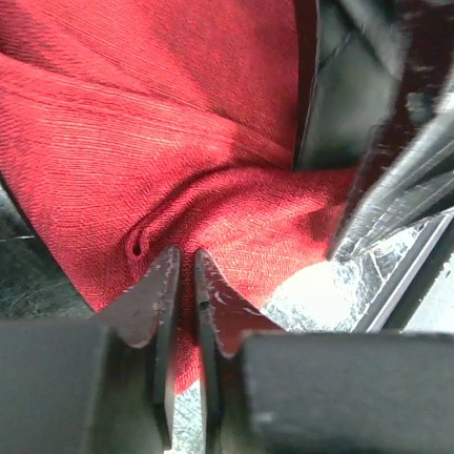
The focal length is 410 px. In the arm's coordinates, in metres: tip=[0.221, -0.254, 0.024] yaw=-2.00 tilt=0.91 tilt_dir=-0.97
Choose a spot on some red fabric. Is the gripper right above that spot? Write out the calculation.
Red fabric: pixel (124, 78)
Spot straight below the gripper: (189, 258)
Error right in the picture ~ -0.022 m
Error up in the picture ~ 0.063 m
Picture right, in the arm's axes = (cos(yaw), sin(yaw)) = (cos(-2.00), sin(-2.00)) = (-0.416, -0.909)
Picture up, in the arm's axes = (-sin(yaw), cos(yaw)) = (0.909, -0.416)
Move = error right * picture right + error up * picture up = -0.022 * (-0.416, -0.909) + 0.063 * (0.909, -0.416) = (0.066, -0.006) m
Goal = tip + move = (0.221, -0.254) + (0.066, -0.006) = (0.287, -0.260) m
Distance to move = sqrt(0.066**2 + (-0.006)**2) = 0.066 m
Lined up (within 0.02 m)? 0.066 >= 0.02, so no
